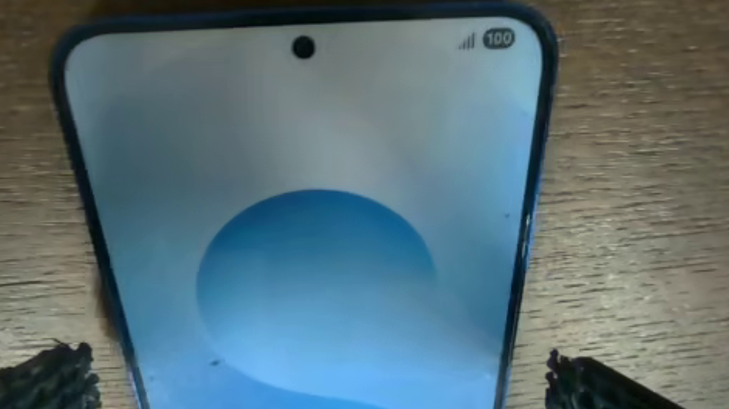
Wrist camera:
Camera-to-point at (266, 269) range? Reply in plain English. The camera is separated from the point at (266, 269) by 0.086 meters.
Find the depth of the phone at (317, 201). Reply in plain English. Along the camera's viewing axis, the phone at (317, 201) is 0.081 meters out.
Are the camera and the point at (241, 218) less than 0.2 meters apart? Write 1 for yes and 0 for no. 1
The point at (504, 27) is it farther from camera than the point at (360, 334)? Write 1 for yes and 0 for no. 0
